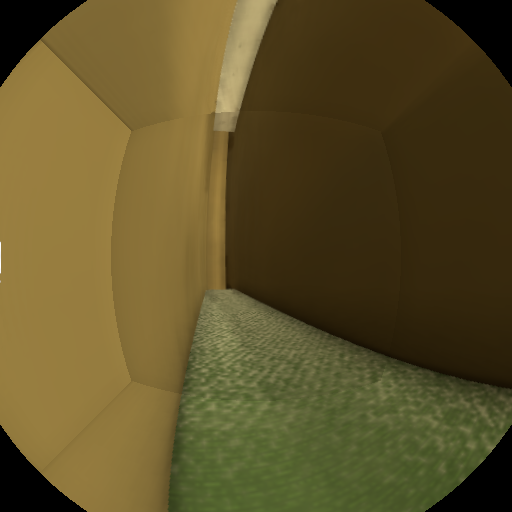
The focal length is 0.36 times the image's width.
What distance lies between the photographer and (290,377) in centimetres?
8.4

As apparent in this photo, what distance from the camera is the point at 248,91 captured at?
20.43 inches

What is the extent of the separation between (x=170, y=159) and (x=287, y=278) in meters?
0.21

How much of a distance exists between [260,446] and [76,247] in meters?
0.07

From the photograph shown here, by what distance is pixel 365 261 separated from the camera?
113 millimetres

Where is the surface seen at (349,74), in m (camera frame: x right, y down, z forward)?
(0.082, -0.159, 0.090)

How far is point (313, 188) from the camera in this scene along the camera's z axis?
0.580ft

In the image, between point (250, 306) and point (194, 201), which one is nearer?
point (194, 201)

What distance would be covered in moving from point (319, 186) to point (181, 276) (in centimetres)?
14.8

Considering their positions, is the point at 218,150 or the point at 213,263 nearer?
the point at 213,263

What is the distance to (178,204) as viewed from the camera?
0.09 m

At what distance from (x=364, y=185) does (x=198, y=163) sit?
18.0 centimetres

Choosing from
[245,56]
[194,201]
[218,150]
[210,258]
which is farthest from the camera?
[218,150]

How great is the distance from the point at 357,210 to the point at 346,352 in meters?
0.10

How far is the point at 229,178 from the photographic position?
1.02 meters

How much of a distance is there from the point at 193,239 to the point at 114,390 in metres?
0.18

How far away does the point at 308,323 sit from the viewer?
187mm

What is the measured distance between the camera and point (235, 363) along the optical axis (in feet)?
0.34

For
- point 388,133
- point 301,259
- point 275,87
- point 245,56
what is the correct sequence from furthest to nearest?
point 245,56
point 275,87
point 301,259
point 388,133

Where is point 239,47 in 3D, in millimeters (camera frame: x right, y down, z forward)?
(-61, -768, 361)

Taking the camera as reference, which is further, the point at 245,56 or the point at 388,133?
the point at 245,56

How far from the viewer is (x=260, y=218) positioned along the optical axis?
374mm

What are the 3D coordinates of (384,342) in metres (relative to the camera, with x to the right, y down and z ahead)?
(0.082, 0.056, 0.089)
